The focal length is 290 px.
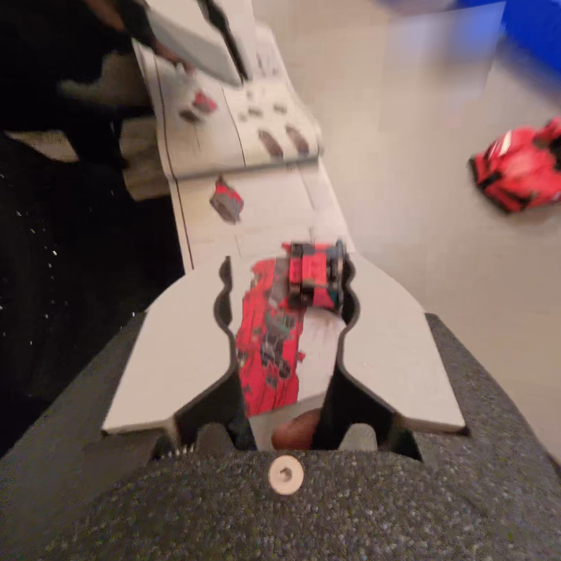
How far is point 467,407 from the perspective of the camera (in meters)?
0.06

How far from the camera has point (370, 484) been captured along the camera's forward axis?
49 mm

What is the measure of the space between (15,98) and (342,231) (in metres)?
0.34

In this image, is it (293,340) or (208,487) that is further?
(293,340)

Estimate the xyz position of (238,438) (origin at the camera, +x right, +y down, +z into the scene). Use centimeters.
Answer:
(-2.4, 9.2, 17.1)

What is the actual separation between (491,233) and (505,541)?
0.25 m

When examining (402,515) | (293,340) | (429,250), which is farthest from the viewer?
(429,250)

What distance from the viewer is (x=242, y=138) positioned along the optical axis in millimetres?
224

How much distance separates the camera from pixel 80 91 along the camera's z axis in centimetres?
31.2

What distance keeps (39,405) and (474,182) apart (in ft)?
1.17

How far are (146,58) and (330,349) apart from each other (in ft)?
1.04

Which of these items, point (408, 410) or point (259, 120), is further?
point (259, 120)

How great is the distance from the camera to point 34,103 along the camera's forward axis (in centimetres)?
30.1

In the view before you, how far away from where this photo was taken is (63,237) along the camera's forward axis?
205 millimetres

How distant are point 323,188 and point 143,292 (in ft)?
0.52

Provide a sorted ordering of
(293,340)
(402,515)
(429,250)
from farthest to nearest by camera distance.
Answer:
(429,250)
(293,340)
(402,515)

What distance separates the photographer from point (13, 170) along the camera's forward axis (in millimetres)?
206

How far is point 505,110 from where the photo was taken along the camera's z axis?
0.28 metres

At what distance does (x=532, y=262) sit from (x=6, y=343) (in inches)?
14.31

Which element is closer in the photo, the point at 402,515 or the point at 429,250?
the point at 402,515

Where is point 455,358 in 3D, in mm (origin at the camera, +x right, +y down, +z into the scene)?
(47, 21, 75)

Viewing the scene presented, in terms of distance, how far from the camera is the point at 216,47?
15.7cm

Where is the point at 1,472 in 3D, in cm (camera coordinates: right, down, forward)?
(-15.5, 10.7, 17.0)
